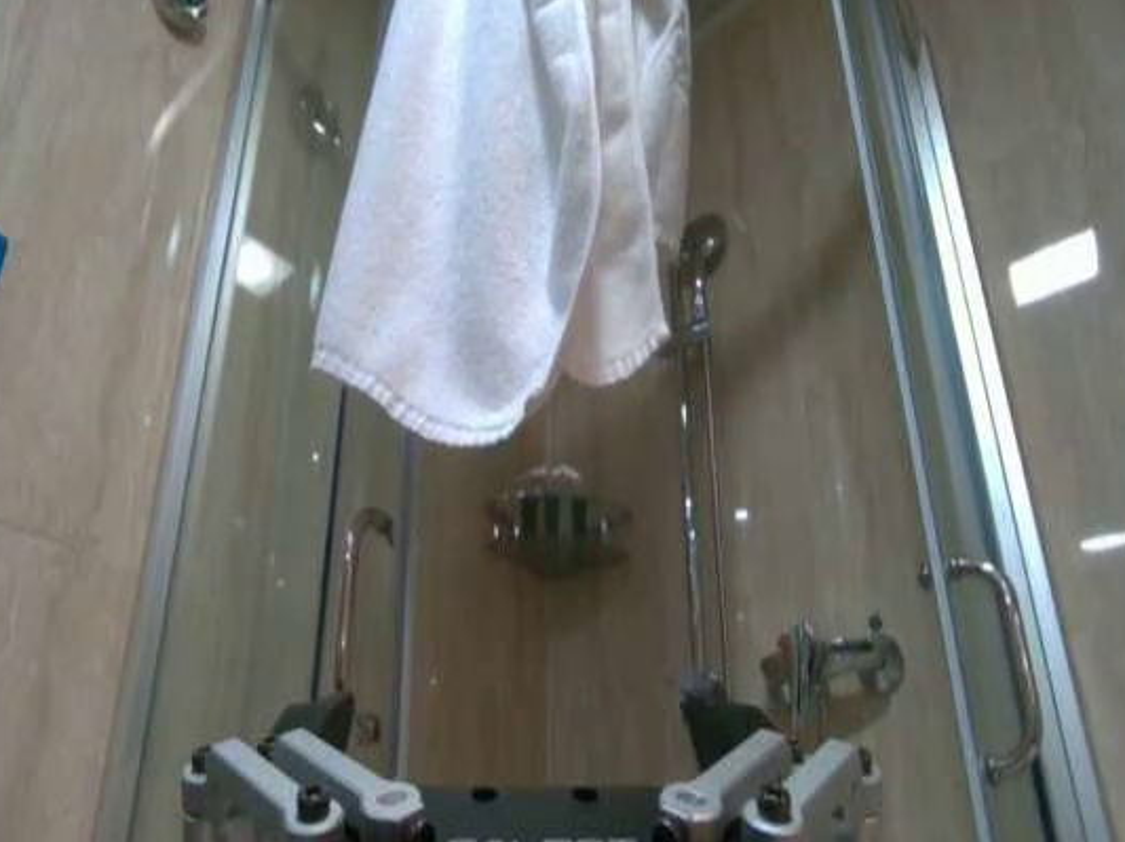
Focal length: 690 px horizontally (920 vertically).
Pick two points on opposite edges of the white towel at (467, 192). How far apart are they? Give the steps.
True size ≈ 31.4 cm
Opposite edges: (353, 178), (679, 220)
Apparent size = sqrt((679 - 353)^2 + (220 - 178)^2) = 329 px
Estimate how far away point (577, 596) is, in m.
1.535
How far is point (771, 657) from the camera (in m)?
1.193
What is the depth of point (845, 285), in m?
1.271
